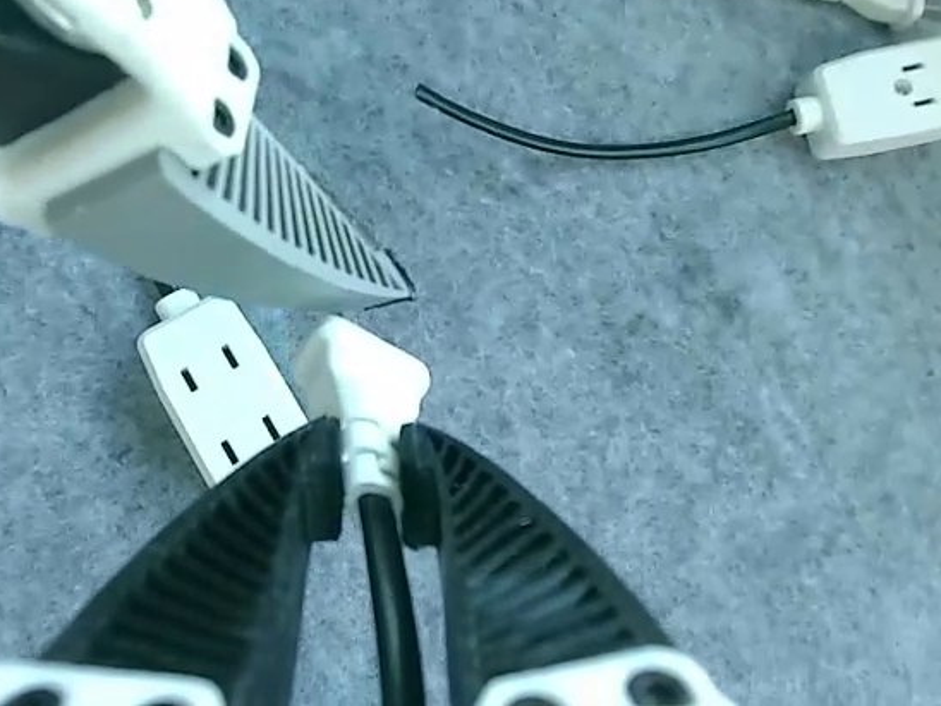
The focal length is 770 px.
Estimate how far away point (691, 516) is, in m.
0.228
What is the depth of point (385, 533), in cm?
11.4
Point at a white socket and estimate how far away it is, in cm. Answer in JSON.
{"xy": [215, 392], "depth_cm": 19.4}
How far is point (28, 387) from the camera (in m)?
0.207
